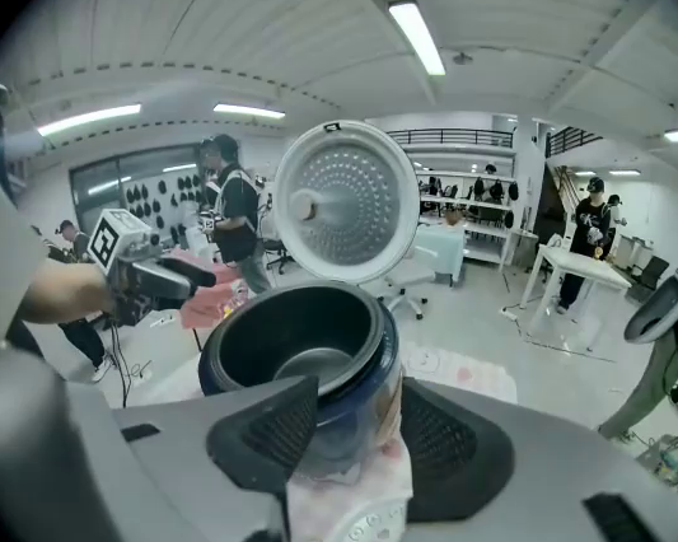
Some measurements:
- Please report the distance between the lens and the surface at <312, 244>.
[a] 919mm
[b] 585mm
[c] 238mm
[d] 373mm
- d
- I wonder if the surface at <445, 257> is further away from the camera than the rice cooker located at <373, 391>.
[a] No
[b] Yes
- b
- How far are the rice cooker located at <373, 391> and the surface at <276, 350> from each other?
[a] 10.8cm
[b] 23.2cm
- b
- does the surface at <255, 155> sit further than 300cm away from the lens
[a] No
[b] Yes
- b
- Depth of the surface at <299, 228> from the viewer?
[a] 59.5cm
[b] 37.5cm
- b
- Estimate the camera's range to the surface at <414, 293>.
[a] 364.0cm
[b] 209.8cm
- b
